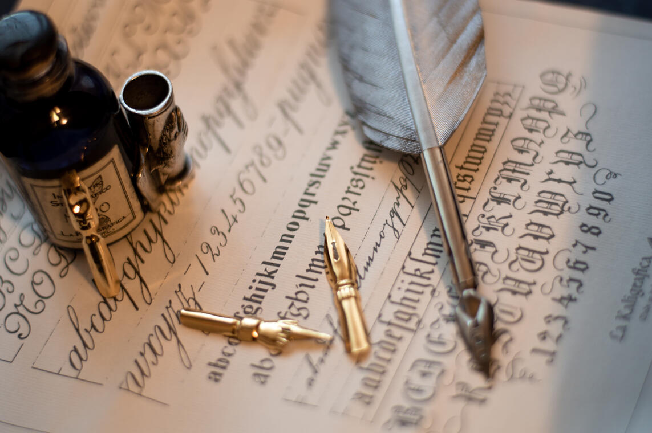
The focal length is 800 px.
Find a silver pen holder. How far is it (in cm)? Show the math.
Position in the image: (156, 135)
Edges: (145, 71), (158, 206)
Apparent span = √((158 − 145)² + (206 − 71)²) = 136 px
Actual span ≈ 3.6 cm
Distance = focal length × actual span ÷ apparent span = 800 × 3.6 ÷ 136 = 21.2 cm
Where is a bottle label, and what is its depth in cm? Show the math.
Position in the image: (101, 195)
Edges: (35, 210), (134, 193)
Apparent span = √((134 − 35)² + (210 − 193)²) = 100 px
Actual span ≈ 2.6 cm
Distance = focal length × actual span ÷ apparent span = 800 × 2.6 ÷ 100 = 20.8 cm
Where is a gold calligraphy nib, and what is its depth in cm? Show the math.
Position in the image: (251, 329)
Edges: (179, 318), (331, 339)
Apparent span = √((331 − 179)² + (339 − 318)²) = 153 px
Actual span ≈ 4.0 cm
Distance = focal length × actual span ÷ apparent span = 800 × 4.0 ÷ 153 = 20.9 cm
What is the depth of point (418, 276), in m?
0.22
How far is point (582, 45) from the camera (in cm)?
24.7
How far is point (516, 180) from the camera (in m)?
0.23
